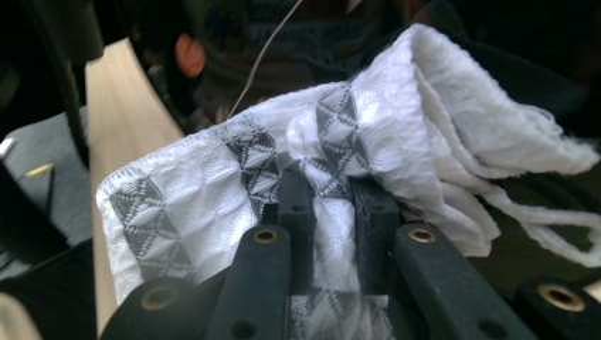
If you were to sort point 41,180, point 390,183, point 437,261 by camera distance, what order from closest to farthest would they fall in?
point 437,261
point 390,183
point 41,180

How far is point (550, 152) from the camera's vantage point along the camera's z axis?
0.239 ft

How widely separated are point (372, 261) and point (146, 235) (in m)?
0.063

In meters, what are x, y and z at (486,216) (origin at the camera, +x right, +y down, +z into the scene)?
(0.056, 0.014, 0.091)

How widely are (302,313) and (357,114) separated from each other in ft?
0.170

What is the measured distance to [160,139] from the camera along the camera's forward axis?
275 millimetres

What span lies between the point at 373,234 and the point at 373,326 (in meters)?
0.027

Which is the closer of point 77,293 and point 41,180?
point 77,293

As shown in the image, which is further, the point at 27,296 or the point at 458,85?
the point at 27,296

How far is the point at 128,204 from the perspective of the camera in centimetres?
8.8

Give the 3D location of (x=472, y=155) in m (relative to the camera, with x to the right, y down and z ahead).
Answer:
(0.046, -0.004, 0.081)

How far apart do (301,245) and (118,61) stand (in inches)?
16.30

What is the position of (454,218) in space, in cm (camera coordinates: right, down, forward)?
(4.4, 1.4, 8.8)

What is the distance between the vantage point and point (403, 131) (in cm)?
7.5

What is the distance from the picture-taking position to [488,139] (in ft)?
0.253

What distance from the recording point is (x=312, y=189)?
8.9 cm

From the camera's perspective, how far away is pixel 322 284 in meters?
0.077

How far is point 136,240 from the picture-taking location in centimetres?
8.7

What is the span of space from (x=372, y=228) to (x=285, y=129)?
39 millimetres

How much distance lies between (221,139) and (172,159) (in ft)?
0.053

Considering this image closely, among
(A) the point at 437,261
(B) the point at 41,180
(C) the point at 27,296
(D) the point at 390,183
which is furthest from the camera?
(B) the point at 41,180

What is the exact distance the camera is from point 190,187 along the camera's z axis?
3.65 inches

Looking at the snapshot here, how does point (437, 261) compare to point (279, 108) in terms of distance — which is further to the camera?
point (279, 108)
